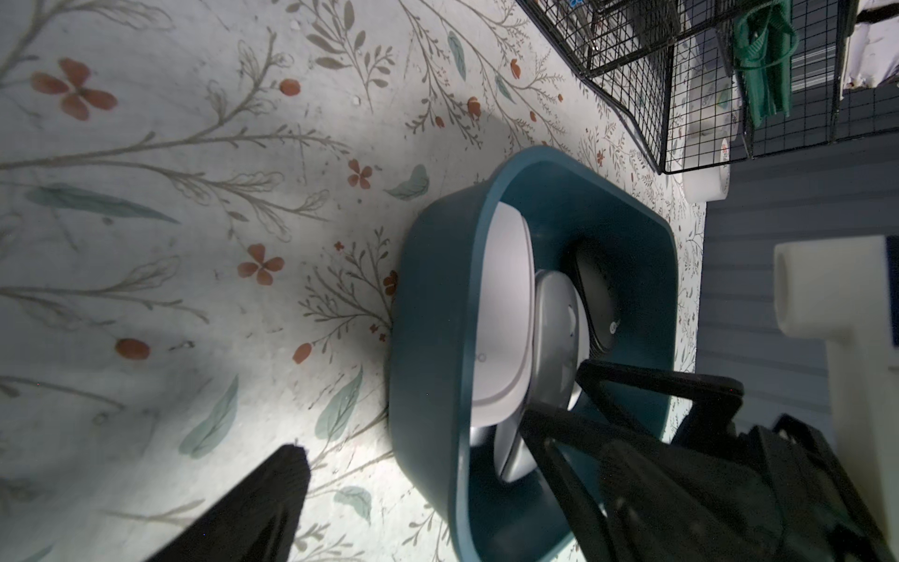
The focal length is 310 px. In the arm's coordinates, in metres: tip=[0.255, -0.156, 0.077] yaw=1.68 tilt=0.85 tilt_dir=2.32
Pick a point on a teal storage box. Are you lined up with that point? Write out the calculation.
Teal storage box: pixel (507, 521)
Where the gripper would land, going straight down: (448, 458)
Gap right in the image: about 0.056 m
Gap up in the image: about -0.055 m
Image right, in the arm's axes = (cos(yaw), sin(yaw)) = (cos(1.68), sin(1.68)) = (-0.109, 0.994)
Image up, in the arm's axes = (-sin(yaw), cos(yaw)) = (-0.994, -0.109)
Move = gap right * image right + gap up * image up = 0.056 * (-0.109, 0.994) + (-0.055) * (-0.994, -0.109) = (0.049, 0.062) m
Target = tip + move = (0.255, -0.156) + (0.049, 0.062) = (0.304, -0.094) m
Length of the move = sqrt(0.049^2 + 0.062^2) = 0.079 m
Lined up (within 0.02 m)? 0.079 >= 0.02, so no
